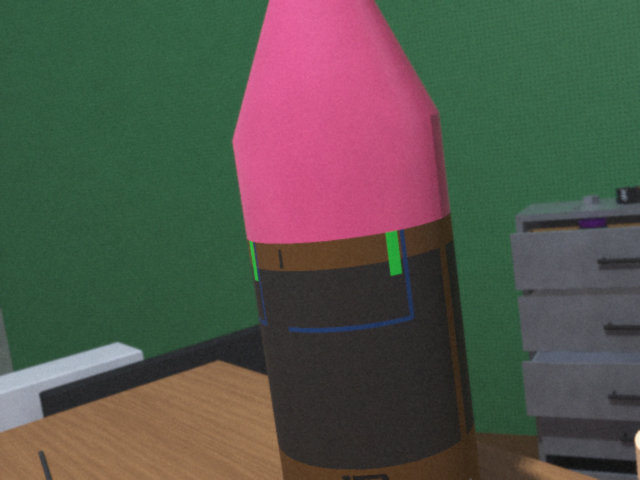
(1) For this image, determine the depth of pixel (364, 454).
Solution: Close to 27.4cm.
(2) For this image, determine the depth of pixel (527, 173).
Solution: Close to 247.8cm.
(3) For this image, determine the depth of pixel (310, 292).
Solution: Close to 26.8cm.
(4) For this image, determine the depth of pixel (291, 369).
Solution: Close to 28.0cm.
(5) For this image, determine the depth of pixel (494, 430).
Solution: Close to 269.3cm.
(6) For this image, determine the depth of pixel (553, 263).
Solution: Close to 187.6cm.
